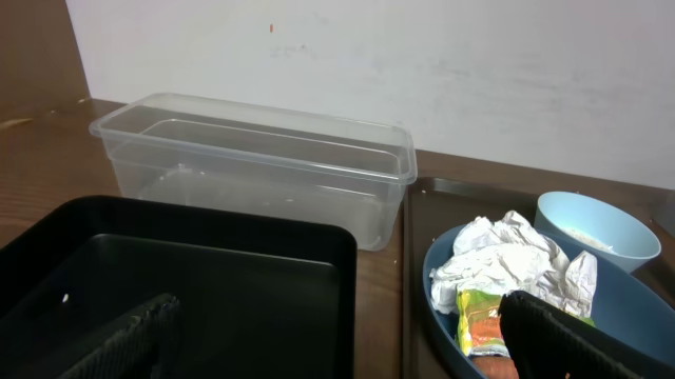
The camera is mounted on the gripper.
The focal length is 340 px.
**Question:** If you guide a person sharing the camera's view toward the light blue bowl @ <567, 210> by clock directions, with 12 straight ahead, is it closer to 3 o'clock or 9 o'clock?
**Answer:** 3 o'clock.

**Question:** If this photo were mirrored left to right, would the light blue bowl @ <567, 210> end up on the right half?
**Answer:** No.

